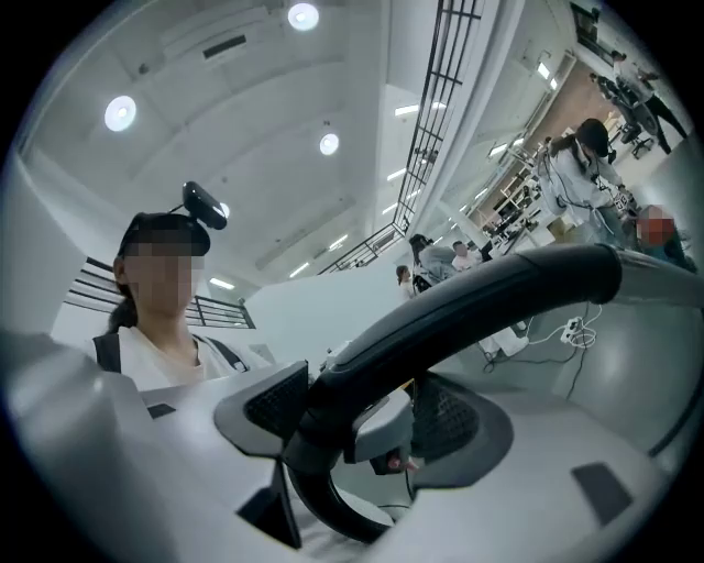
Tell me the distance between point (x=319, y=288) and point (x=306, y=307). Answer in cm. 62.0
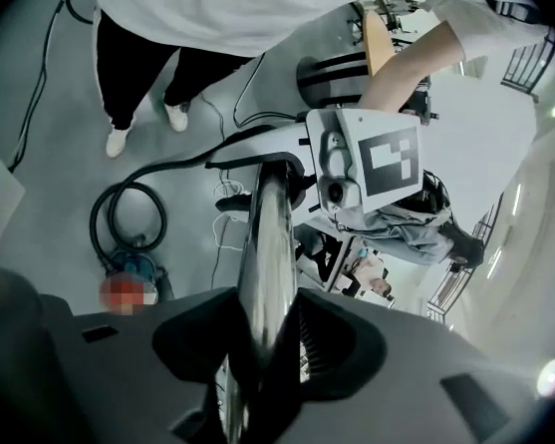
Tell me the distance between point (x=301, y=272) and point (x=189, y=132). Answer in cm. 249.9
